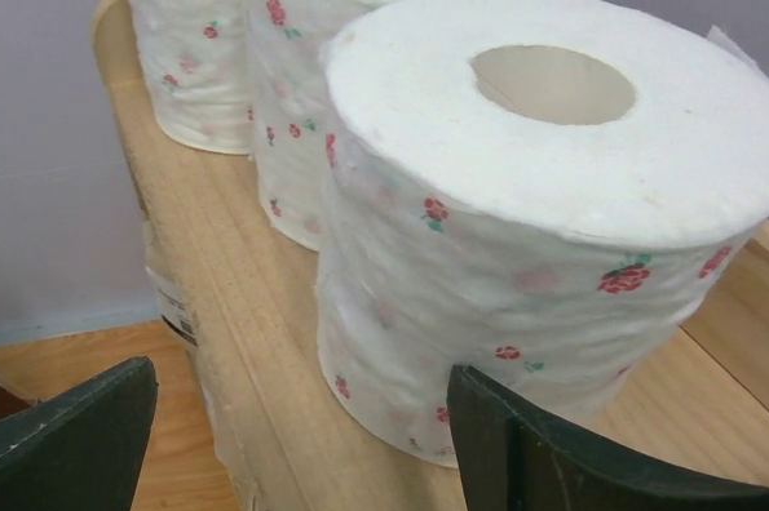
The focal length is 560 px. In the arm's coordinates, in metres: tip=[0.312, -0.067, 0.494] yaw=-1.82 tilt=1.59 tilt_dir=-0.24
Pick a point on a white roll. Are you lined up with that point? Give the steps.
White roll: at (538, 226)
Going straight down, the gripper lands at: (302, 461)
Offset right in the image ≈ 0.045 m
Offset up in the image ≈ -0.006 m (measured in the arm's xy plane; from this camera angle, the point appears above the landing spot)
Image right, in the arm's axes = (cos(yaw), sin(yaw)) = (cos(-1.82), sin(-1.82)) = (-0.247, -0.969)
Image up, in the arm's axes = (-sin(yaw), cos(yaw)) = (0.969, -0.247)
Move = offset right · image right + offset up · image up = 0.045 · (-0.247, -0.969) + (-0.006) · (0.969, -0.247) = (-0.017, -0.042) m
Goal = tip + move = (0.312, -0.067) + (-0.017, -0.042) = (0.295, -0.109) m
Length of the move = √((-0.017)² + (-0.042)²) = 0.045 m
Lined up (within 0.02 m)? 0.045 ≥ 0.02, so no
